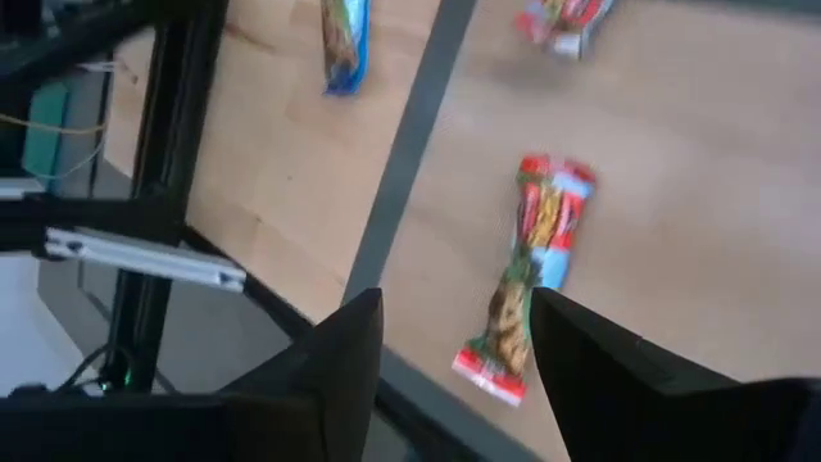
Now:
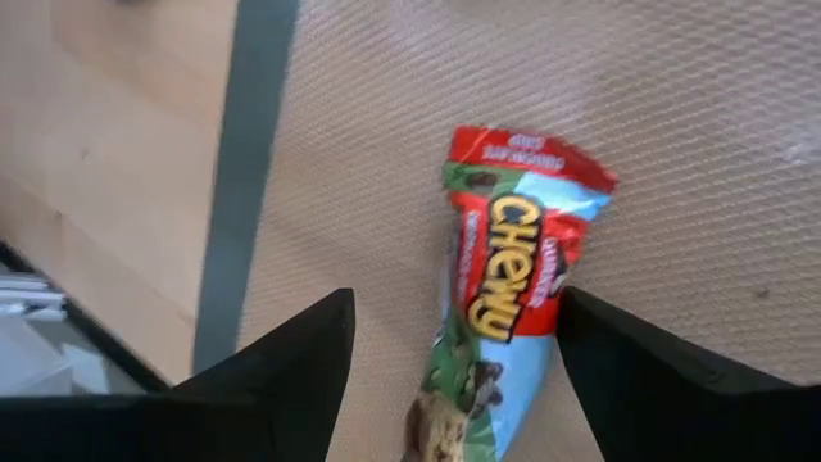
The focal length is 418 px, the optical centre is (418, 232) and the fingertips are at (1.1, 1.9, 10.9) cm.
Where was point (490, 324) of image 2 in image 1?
[537, 244]
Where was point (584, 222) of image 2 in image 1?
[582, 197]
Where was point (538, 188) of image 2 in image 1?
[561, 181]
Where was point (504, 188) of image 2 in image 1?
[546, 182]
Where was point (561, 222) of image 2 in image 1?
[571, 196]
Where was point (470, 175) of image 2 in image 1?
[529, 177]
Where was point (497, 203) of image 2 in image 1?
[541, 188]
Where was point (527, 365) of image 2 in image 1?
[556, 264]
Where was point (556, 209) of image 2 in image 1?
[569, 190]
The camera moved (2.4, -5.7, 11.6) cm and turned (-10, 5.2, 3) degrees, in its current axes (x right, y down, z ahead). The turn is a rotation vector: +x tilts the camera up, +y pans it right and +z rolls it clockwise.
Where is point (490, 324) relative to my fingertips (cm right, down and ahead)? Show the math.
Match in image 1: (537, 244)
Lens distortion: small
With the camera's turn undone = (537, 244) rotated by (10, -5.2, -3) degrees = (497, 166)
Shift in y = 166 − 324 = -158 px
Pixels from centre = 166 − 232 = -66 px
Depth = (focal length × move down − pixels from centre × move ahead) / shift = (418 × (-5.7) − (-66) × 11.6) / (-158) = (-2382.6 − (-765.6)) / (-158) = -1617 / (-158) = 10.2 cm
Right of the camera = (x − centre x) × depth / focal length = (490 − 418) × 10.2 / 418 = 1.8 cm
Down from the camera = (y − centre y) × depth / focal length = (324 − 232) × 10.2 / 418 = 2.2 cm
Offset = (right, down, depth) − fingertips = (1.8, 2.2, 10.2) − (1.1, 1.9, 10.9) = (0.7, 0.3, -0.7) cm
Would closing now pinch that exact spot? yes
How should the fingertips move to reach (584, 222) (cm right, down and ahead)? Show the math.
Match in image 1: (582, 197)
Lens distortion: small
With the camera's turn undone = (582, 197) rotated by (10, -5.2, -3) degrees = (540, 116)
Shift in y = 116 − 222 = -106 px
Pixels from centre = 116 − 232 = -116 px
Depth = (focal length × move down − pixels from centre × move ahead) / shift = (418 × (-5.7) − (-116) × 11.6) / (-106) = (-2382.6 − (-1345.6)) / (-106) = -1037 / (-106) = 9.8 cm
Right of the camera = (x − centre x) × depth / focal length = (584 − 418) × 9.8 / 418 = 3.9 cm
Down from the camera = (y − centre y) × depth / focal length = (222 − 232) × 9.8 / 418 = -0.2 cm
Offset = (right, down, depth) − fingertips = (3.9, -0.2, 9.8) − (1.1, 1.9, 10.9) = (2.8, -2.1, -1.1) cm
Would closing now pinch that exact spot? no
